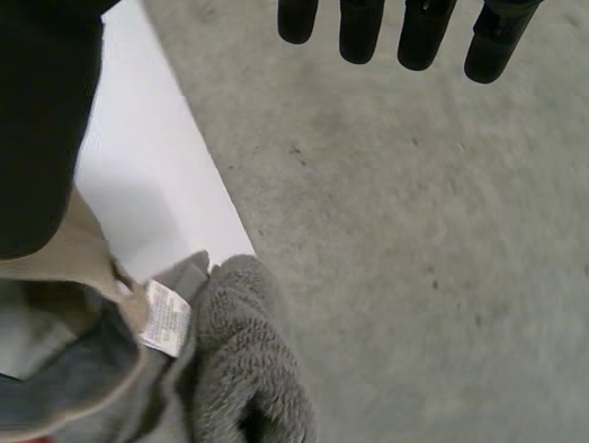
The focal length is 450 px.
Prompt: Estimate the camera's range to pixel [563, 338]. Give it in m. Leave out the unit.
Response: 0.585

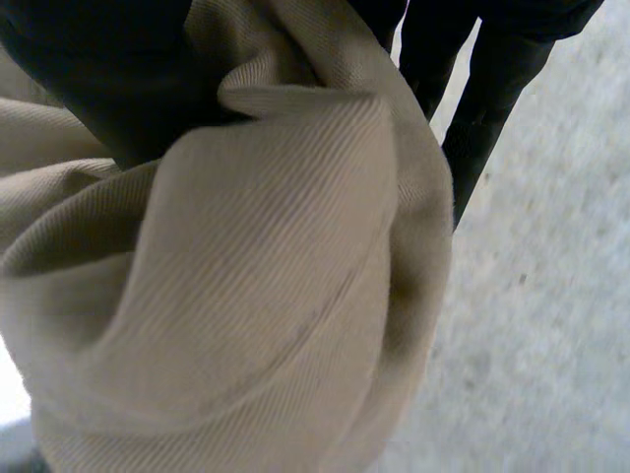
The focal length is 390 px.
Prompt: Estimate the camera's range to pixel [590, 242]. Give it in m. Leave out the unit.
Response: 0.465

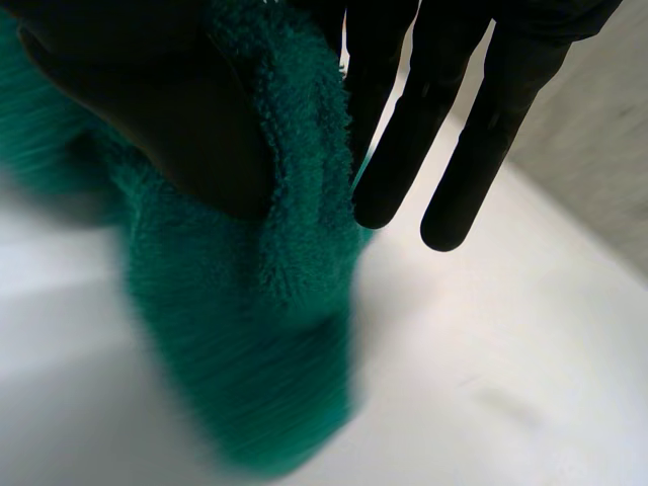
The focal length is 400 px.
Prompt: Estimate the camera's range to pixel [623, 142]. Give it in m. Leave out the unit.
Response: 0.551

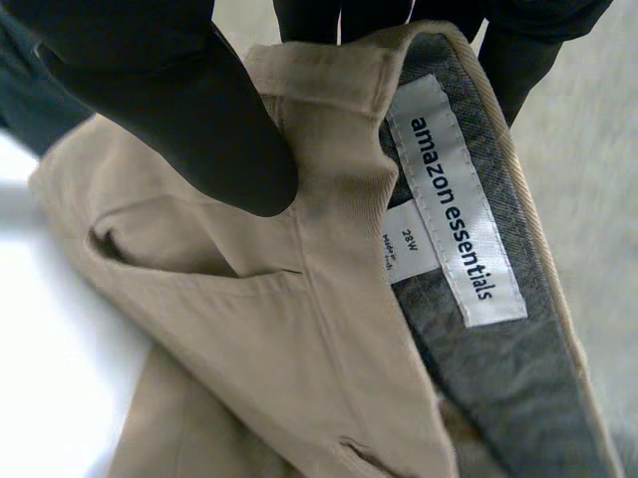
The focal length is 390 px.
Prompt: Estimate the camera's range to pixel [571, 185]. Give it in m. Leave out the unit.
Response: 0.589

